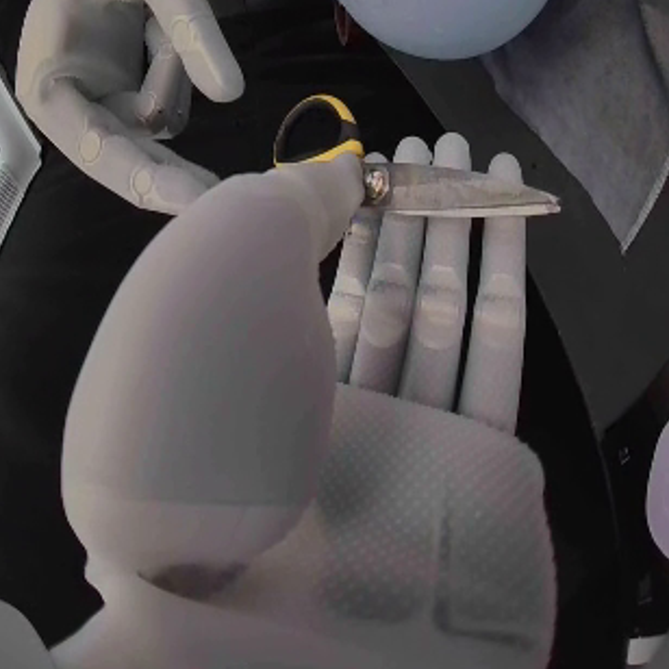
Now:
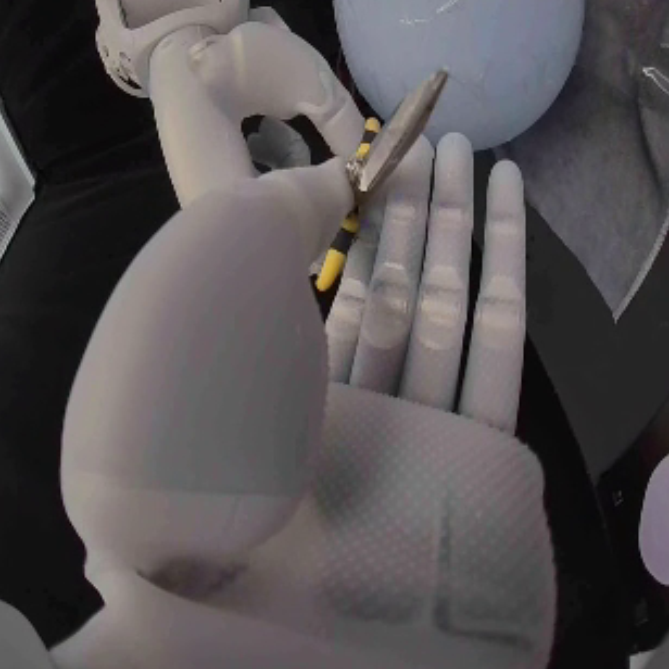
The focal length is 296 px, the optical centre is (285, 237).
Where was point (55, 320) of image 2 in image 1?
[63, 279]
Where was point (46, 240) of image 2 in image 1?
[53, 203]
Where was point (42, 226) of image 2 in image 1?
[49, 191]
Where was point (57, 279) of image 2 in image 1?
[65, 239]
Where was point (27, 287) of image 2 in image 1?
[35, 251]
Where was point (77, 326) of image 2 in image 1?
[84, 284]
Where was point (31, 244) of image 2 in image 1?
[39, 209]
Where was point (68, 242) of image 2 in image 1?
[74, 203]
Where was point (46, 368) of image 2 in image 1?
[56, 326]
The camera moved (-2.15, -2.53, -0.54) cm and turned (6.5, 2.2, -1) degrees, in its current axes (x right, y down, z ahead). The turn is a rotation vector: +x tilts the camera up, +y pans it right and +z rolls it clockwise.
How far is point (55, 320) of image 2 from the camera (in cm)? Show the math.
In image 1: (63, 279)
Lens distortion: too large to triangulate
Depth ≈ 76.4 cm
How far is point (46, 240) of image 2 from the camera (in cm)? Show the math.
In image 1: (53, 203)
Lens distortion: too large to triangulate
Depth ≈ 99.4 cm
